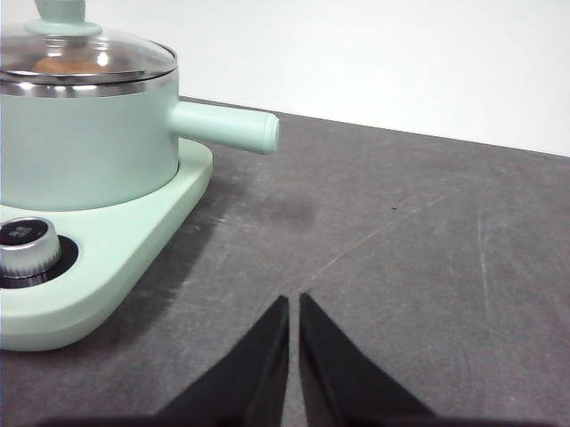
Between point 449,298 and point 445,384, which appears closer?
point 445,384

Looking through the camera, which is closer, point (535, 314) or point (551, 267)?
point (535, 314)

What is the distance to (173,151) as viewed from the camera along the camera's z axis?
32.7 cm

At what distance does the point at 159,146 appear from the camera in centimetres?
30.5

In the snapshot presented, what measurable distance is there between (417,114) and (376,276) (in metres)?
0.430

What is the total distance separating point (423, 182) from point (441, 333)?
0.270 metres

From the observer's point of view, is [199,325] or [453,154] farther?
[453,154]

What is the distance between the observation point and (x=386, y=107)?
0.691m

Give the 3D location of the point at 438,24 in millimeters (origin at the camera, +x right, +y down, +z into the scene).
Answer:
(225, -290, 622)

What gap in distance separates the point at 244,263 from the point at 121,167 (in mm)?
125

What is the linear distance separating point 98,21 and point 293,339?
67.7cm

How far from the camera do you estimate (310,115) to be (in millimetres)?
717

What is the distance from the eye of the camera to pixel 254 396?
71 millimetres

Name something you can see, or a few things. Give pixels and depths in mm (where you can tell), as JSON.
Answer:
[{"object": "glass lid", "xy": [81, 62]}, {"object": "steamer", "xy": [90, 147], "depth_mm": 265}, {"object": "potato", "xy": [62, 65]}]

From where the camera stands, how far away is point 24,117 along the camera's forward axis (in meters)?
0.245

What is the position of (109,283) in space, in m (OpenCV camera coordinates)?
(-0.105, 0.041, 0.233)

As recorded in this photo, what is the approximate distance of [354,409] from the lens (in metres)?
0.067

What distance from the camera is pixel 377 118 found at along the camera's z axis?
2.307ft
